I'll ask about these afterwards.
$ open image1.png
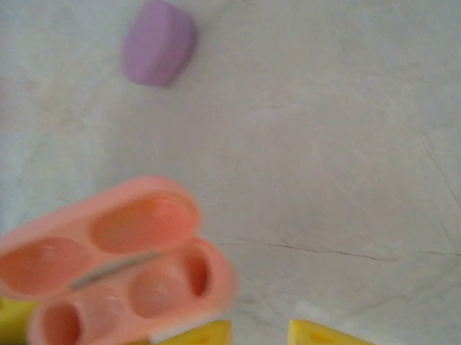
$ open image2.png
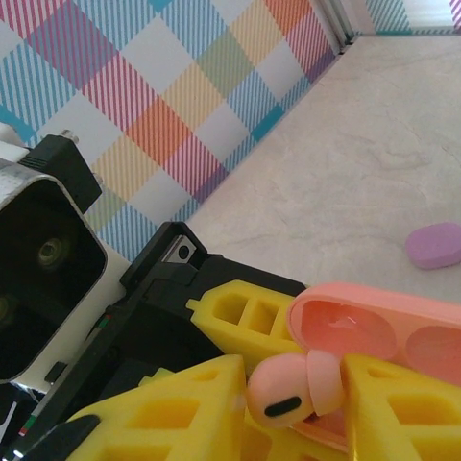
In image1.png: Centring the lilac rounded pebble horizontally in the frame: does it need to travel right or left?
right
